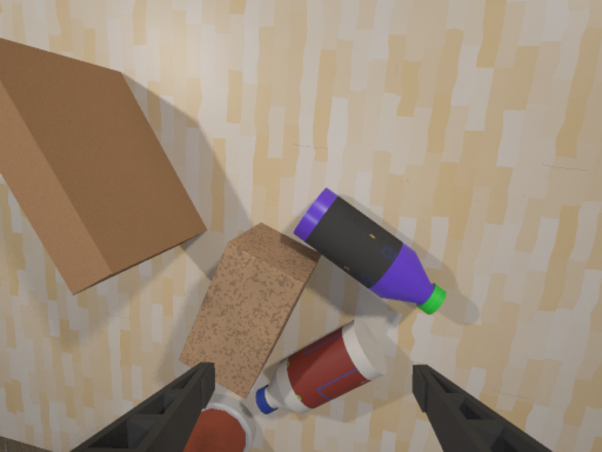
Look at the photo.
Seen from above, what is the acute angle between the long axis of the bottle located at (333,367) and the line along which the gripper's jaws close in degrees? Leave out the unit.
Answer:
36
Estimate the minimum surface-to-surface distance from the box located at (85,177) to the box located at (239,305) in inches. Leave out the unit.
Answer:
2.2
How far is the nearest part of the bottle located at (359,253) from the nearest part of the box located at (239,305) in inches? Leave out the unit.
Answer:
0.4
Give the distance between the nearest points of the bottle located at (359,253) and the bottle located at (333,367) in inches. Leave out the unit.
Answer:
1.6
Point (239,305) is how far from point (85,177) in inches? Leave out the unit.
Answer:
6.9
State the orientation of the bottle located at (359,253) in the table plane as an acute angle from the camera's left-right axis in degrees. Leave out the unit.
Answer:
34
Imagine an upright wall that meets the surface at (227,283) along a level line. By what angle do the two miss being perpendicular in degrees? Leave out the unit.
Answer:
0
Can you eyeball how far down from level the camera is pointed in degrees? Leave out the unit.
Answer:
72
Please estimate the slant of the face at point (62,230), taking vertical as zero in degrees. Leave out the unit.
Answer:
90
